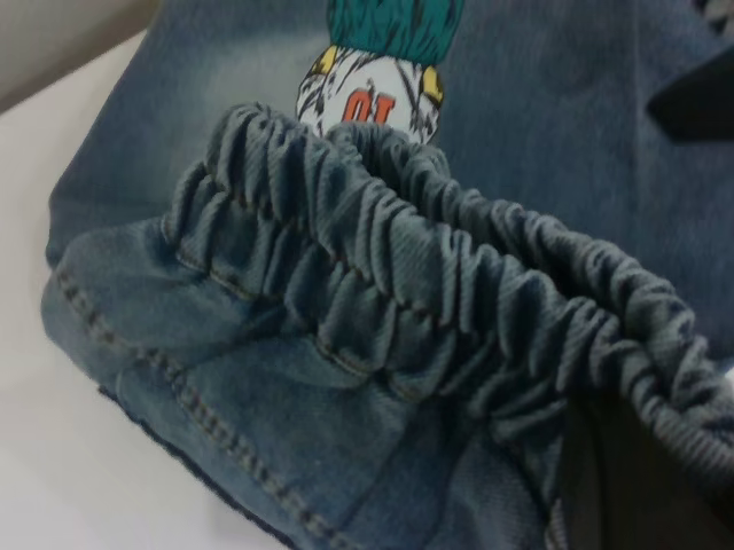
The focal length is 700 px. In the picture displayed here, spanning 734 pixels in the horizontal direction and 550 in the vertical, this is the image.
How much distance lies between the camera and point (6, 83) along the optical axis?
35.7 centimetres

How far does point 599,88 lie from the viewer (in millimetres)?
319

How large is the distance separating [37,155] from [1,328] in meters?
0.082

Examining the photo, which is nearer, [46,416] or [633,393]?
[633,393]

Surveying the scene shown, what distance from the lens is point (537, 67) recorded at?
322 millimetres

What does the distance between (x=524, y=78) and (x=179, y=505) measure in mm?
241

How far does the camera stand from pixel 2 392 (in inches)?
11.91

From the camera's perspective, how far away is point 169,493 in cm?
29.7

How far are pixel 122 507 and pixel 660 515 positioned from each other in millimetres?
258

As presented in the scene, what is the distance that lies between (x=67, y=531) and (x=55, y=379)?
2.47 inches

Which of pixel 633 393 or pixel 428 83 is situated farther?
pixel 428 83

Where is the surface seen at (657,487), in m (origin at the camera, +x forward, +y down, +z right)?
(0.094, 0.027, 0.038)

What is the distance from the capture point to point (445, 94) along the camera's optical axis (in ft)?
1.062

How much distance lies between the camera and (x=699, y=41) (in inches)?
12.65

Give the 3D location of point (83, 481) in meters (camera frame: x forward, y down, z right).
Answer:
(0.296, 0.083, -0.122)

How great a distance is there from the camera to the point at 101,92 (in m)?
0.340

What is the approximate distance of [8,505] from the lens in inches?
11.49

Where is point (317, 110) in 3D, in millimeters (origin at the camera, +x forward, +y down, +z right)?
(324, -80, -26)

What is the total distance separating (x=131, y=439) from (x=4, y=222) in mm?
116
